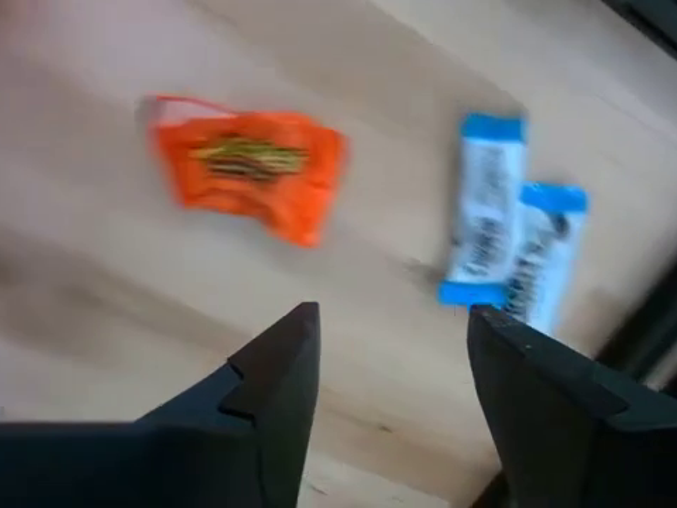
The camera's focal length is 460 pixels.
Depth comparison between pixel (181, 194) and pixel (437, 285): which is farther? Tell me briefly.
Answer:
Pixel (437, 285), it's more distant.
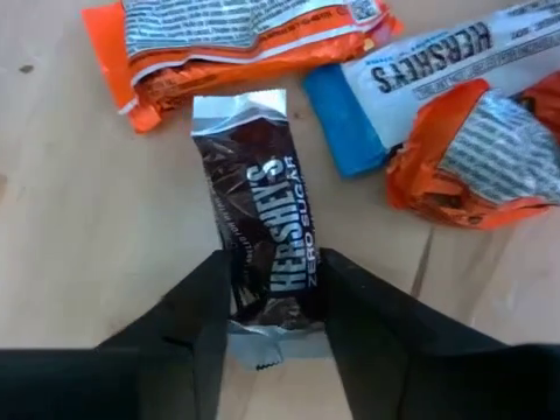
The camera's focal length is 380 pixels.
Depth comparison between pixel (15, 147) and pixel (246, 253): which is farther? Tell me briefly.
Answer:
Pixel (15, 147), it's more distant.
